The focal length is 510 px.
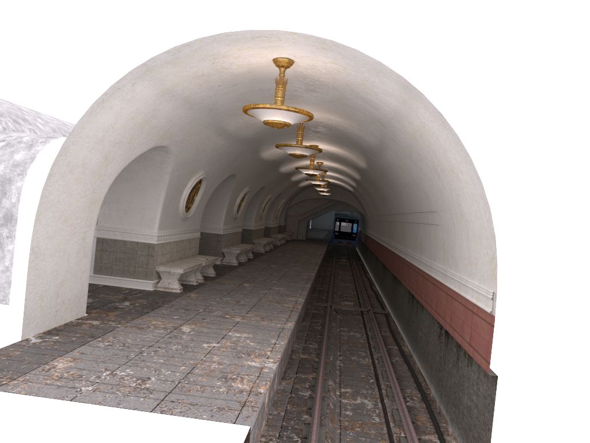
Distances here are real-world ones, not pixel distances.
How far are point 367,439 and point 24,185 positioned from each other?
6.48 meters

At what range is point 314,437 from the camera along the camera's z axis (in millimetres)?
6250

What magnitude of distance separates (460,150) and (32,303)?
5612 millimetres

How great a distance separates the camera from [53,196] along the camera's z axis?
6.53 meters

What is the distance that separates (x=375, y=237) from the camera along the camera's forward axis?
2521 centimetres

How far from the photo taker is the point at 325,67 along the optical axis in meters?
7.13

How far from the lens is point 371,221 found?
28496 mm

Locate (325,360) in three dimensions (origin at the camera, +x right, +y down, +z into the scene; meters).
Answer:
(0.60, 2.73, 10.06)

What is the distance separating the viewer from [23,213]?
26.3ft

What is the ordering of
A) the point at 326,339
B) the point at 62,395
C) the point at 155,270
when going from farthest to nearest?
the point at 326,339
the point at 155,270
the point at 62,395

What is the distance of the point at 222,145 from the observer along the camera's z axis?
1168cm

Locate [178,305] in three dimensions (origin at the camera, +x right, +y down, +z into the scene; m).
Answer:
(-2.14, 1.54, 9.36)

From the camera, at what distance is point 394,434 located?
7.14 m

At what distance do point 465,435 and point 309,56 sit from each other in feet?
18.0

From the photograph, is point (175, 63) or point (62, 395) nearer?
point (62, 395)

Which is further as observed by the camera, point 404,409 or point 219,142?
point 219,142

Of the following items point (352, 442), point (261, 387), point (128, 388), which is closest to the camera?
point (128, 388)

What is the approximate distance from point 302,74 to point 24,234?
5.00 metres

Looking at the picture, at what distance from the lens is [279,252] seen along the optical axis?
77.8ft

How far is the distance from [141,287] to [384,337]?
6.17 metres

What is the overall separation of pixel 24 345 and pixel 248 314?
3.94 m

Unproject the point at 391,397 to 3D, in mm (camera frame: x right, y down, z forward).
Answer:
(1584, 2888, 8384)

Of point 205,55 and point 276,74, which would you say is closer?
point 205,55
